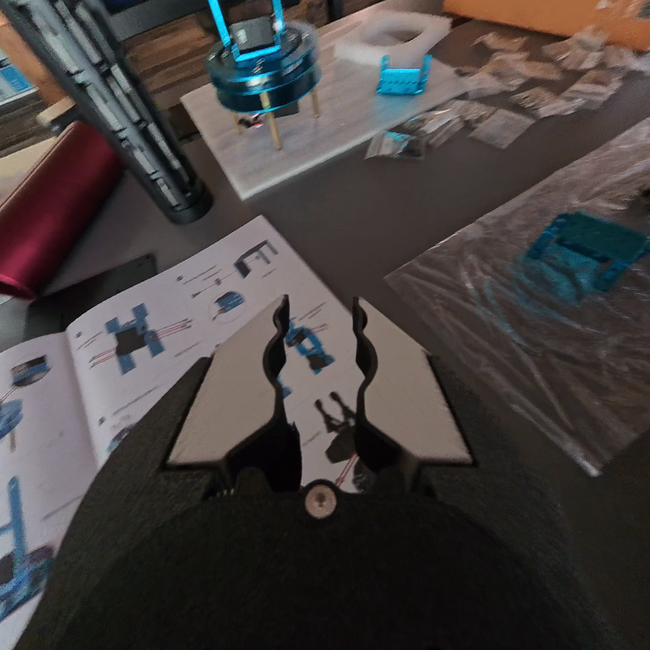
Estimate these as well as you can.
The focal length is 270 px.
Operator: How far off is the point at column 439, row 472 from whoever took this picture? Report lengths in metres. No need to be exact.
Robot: 0.06 m.
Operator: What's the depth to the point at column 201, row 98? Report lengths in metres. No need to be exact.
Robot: 0.41 m.
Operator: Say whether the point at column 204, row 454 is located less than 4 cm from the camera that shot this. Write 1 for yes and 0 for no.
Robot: 0
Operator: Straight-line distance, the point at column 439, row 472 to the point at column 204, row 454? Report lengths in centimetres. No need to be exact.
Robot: 5 cm.
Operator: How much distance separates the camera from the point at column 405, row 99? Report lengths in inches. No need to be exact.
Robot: 13 in.
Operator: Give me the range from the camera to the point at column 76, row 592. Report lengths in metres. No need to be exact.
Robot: 0.04 m.
